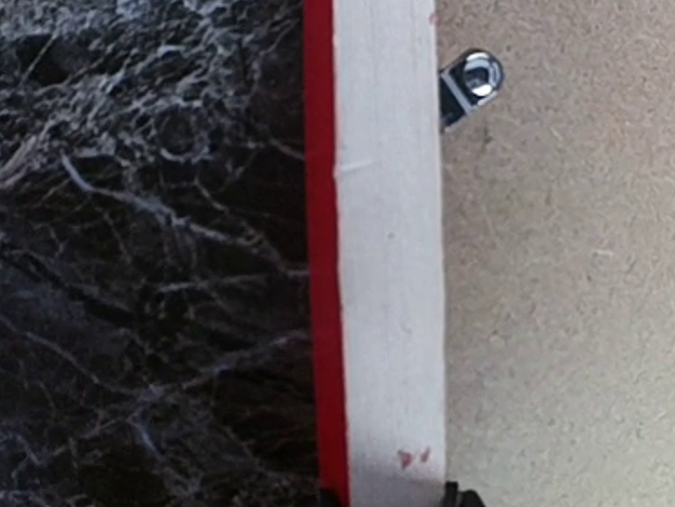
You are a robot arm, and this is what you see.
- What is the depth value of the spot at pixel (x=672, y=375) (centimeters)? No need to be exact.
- Roughly 12 cm from the viewpoint.
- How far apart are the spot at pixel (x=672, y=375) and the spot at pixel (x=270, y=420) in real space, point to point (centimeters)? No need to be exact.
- It comes to 8 cm.
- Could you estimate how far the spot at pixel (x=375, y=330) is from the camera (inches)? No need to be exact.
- The camera is 3 in from the spot at pixel (x=375, y=330).
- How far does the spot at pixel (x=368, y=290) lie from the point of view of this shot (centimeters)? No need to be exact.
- Maybe 9 cm.
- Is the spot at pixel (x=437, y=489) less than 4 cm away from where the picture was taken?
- no
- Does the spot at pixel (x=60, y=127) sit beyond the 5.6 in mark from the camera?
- no
